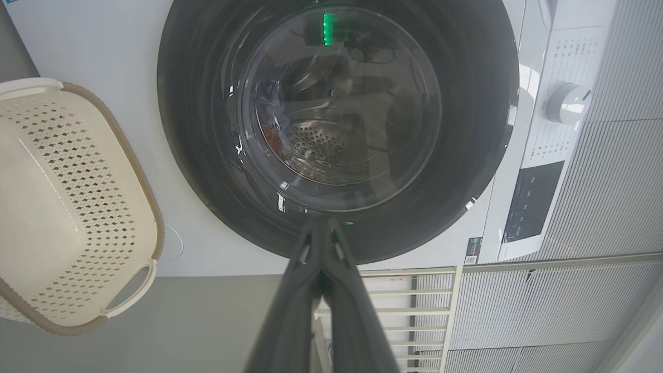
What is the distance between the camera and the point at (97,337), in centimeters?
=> It's about 44.7 cm away.
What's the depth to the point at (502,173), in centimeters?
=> 40.6 cm from the camera.
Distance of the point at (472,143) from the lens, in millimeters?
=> I'd say 355 mm.
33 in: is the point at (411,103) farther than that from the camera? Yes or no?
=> no
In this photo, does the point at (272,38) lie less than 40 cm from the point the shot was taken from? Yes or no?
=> yes
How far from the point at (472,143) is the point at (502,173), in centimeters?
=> My estimate is 9.5 cm.
